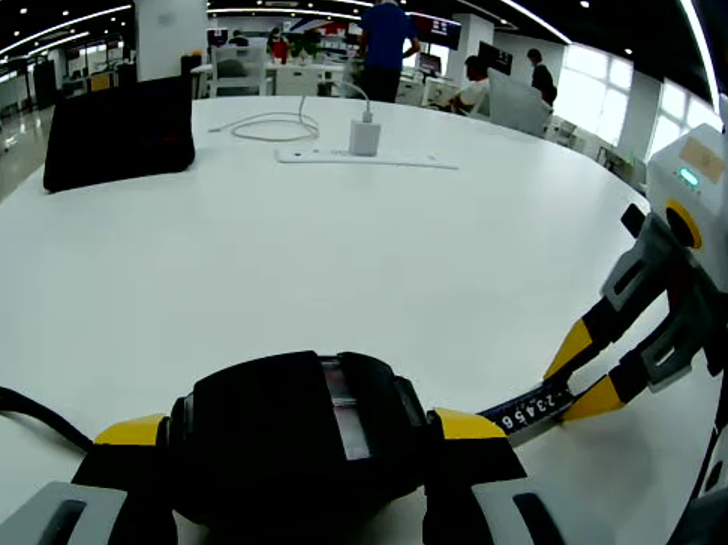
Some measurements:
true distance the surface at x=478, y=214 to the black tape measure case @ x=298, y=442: 36.4 centimetres.
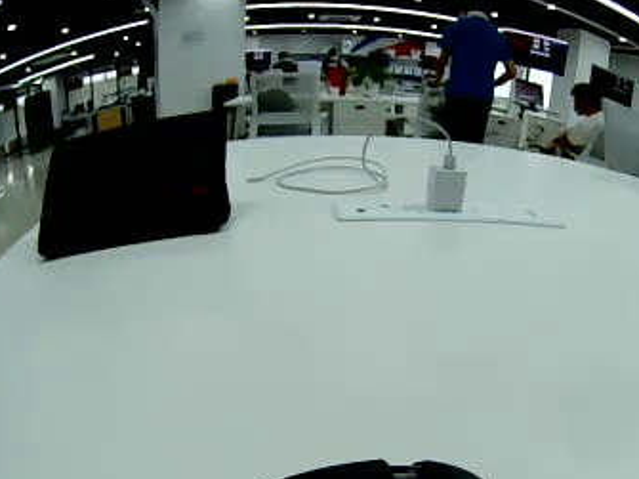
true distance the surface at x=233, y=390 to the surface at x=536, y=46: 404.5 centimetres.
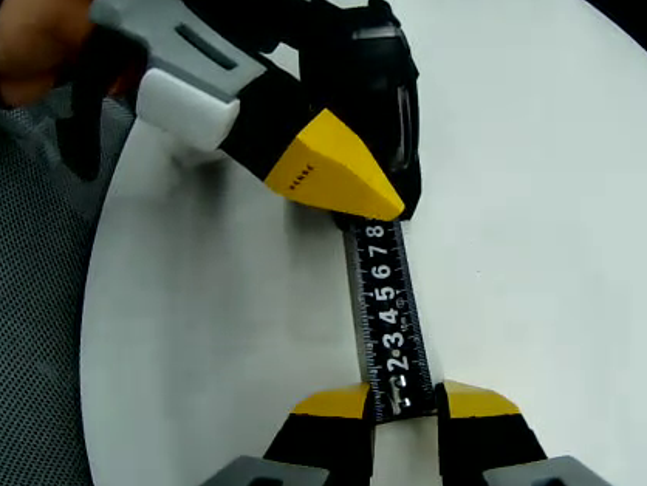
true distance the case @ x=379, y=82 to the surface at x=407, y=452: 14.3 centimetres.
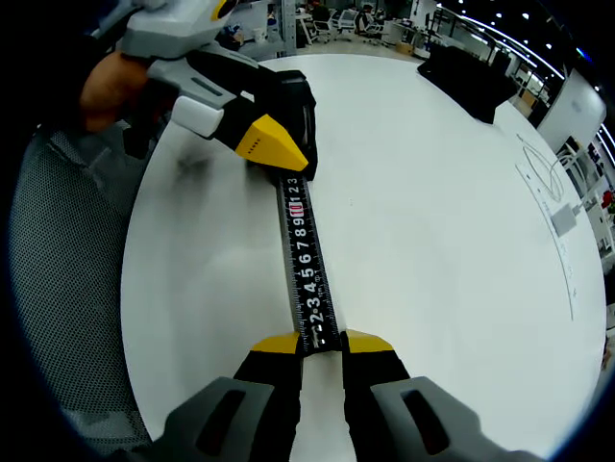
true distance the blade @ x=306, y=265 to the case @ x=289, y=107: 10.9 centimetres.
